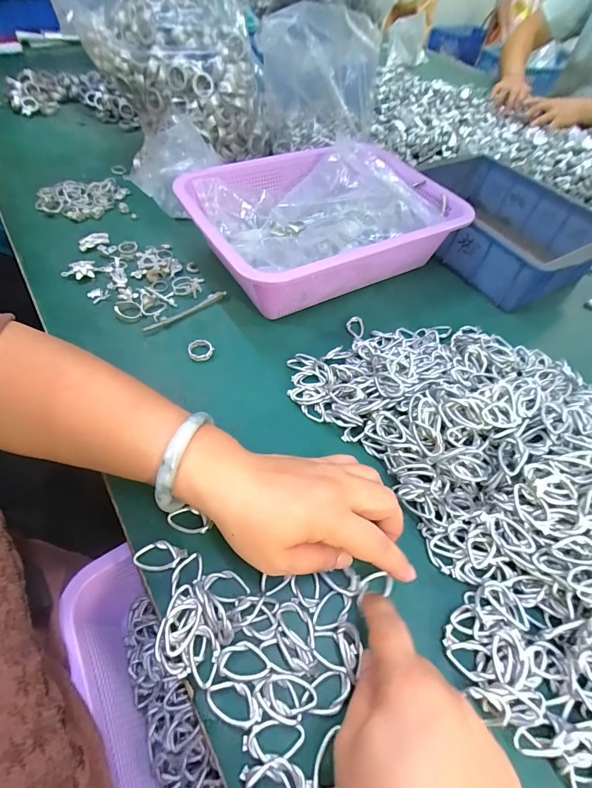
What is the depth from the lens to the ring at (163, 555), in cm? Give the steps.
Edges: (134, 563), (186, 549)
Actual span across the view ≈ 3.8 cm
Apparent span = √((186 - 134)² + (563 - 549)²) = 54 px
Focal length ≈ 360 px
Distance = focal length × actual span / apparent span = 360 × 3.8 / 54 = 25.3 cm
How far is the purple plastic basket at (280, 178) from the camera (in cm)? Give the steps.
Edges: (232, 277), (456, 195)
Actual span across the view ≈ 29.2 cm
Apparent span = √((456 - 232)² + (277 - 195)²) = 239 px
Distance = focal length × actual span / apparent span = 360 × 29.2 / 239 = 44.0 cm
